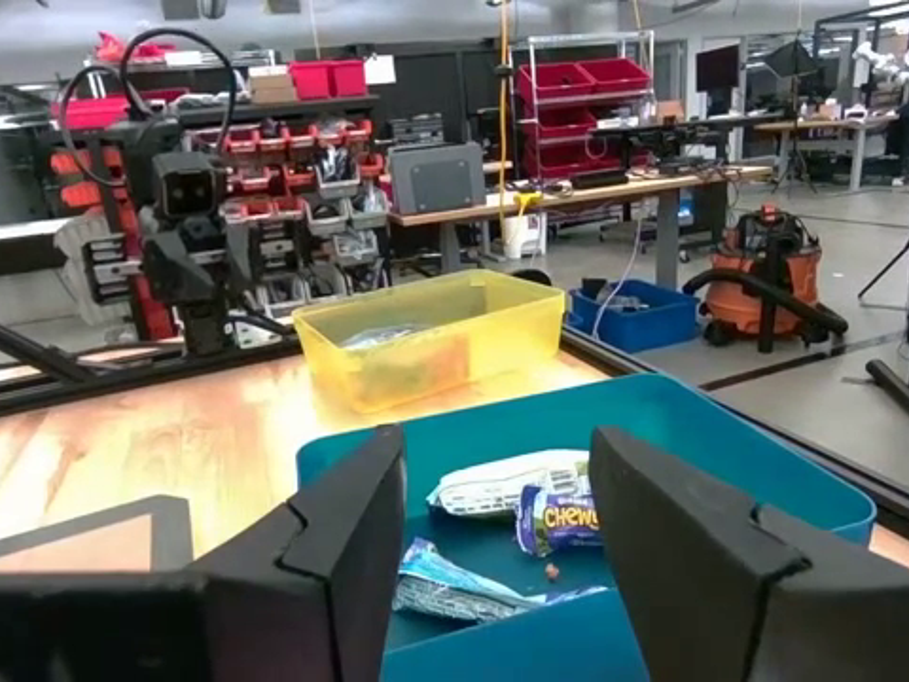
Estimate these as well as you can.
the blue tray near (646, 404) sideways correction: Right 13.5 centimetres.
end effector approach distance the blue wrapper near (557, 518): 21.0 centimetres.
end effector lateral offset to the blue wrapper near (557, 518): Right 5.9 centimetres.
